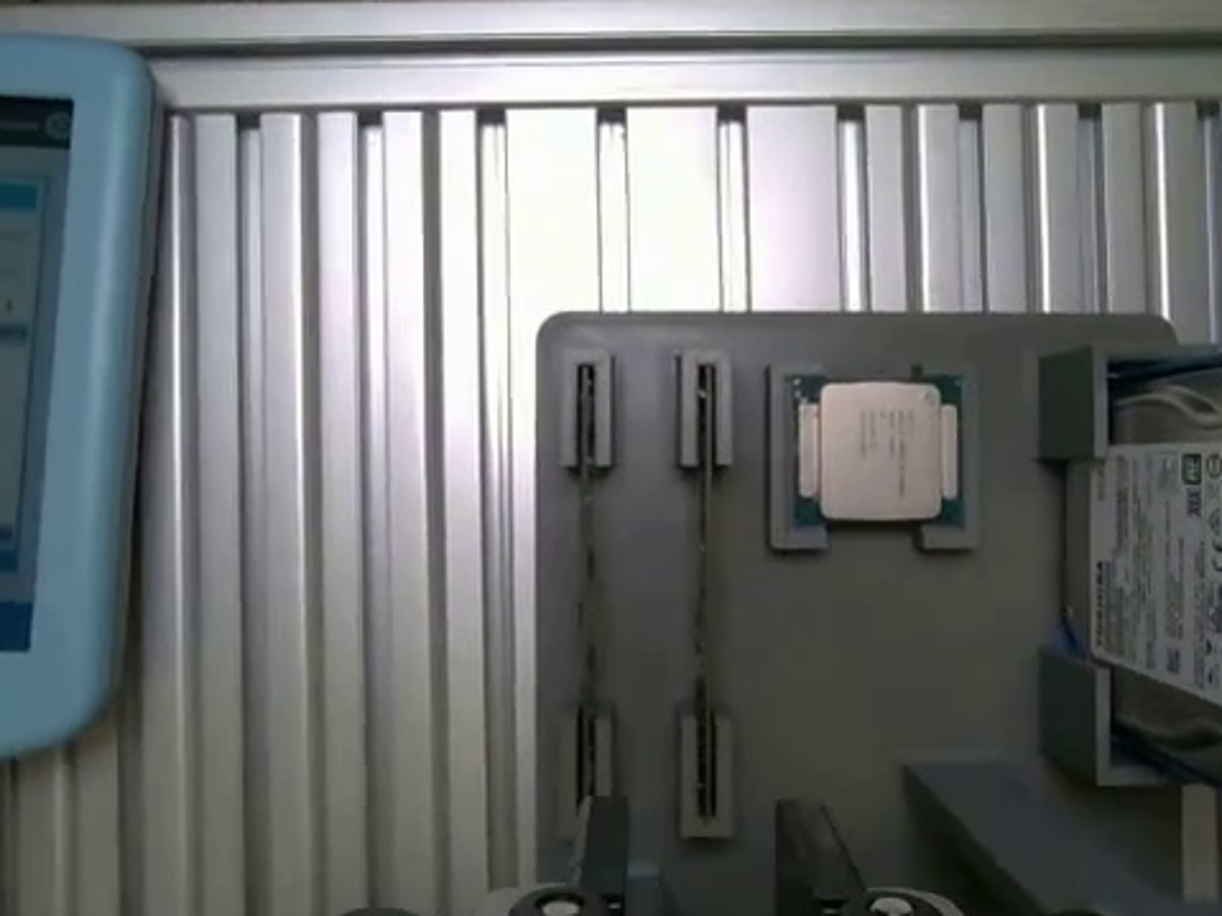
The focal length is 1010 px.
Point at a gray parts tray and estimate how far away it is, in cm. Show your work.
Location: (878, 649)
Edges: (855, 315), (855, 858)
Span in the image = 858 - 315 = 543 px
True span: about 17.4 cm
Distance = focal length * true span / span in the image = 1010 * 17.4 / 543 = 32.4 cm
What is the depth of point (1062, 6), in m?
0.332
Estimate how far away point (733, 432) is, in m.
0.320
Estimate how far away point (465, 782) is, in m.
0.325
